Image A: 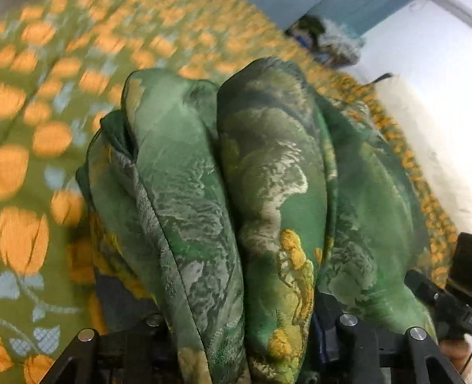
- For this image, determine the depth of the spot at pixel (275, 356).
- ~6.2 cm
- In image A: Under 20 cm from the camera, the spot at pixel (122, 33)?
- no
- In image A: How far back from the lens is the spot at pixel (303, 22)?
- ~181.6 cm
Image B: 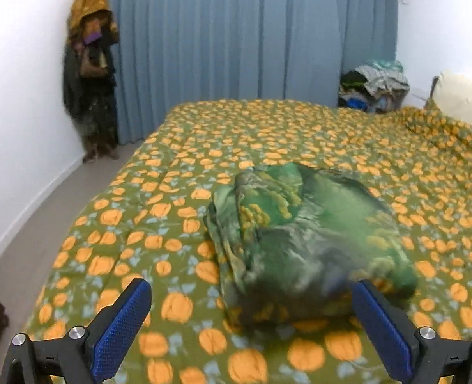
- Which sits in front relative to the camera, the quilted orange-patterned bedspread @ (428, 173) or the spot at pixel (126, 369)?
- the spot at pixel (126, 369)
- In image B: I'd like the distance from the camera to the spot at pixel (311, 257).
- ~22.1 cm
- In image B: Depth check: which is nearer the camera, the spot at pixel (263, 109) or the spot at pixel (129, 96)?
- the spot at pixel (263, 109)
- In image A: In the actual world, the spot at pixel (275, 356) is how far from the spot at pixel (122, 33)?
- ~43.2 cm
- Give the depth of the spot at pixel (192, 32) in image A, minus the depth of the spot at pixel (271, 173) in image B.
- 10.5 cm
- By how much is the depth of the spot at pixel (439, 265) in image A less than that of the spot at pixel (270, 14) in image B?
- 87.1 cm
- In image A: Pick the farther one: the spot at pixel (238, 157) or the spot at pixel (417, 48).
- the spot at pixel (417, 48)
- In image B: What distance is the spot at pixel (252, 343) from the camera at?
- ~23.7 cm
